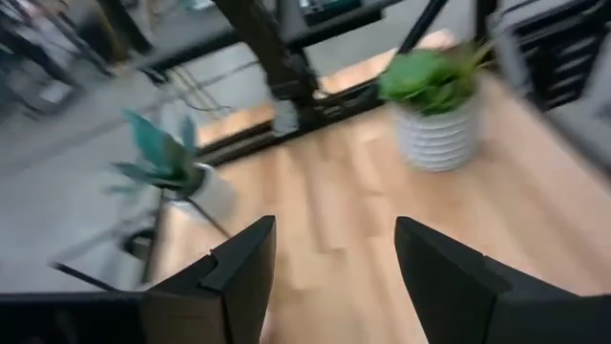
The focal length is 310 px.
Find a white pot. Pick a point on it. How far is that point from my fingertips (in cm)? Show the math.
Where the fingertips would meet: pixel (336, 229), depth: about 11.0 cm
White pot: pixel (437, 137), depth: about 46.2 cm
Ahead = object depth - fingertip depth = 46.2 - 11.0 = 35.2 cm
Right of the fingertips: about 18.4 cm
Down from the fingertips: about -7.6 cm
Straight-line distance = sqrt(ahead^2 + right^2 + down^2) = sqrt(35.2^2 + 18.4^2 + (-7.6)^2) = 40.4 cm
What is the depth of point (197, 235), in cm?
60.6
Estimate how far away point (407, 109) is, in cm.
45.6
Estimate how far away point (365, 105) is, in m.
0.650
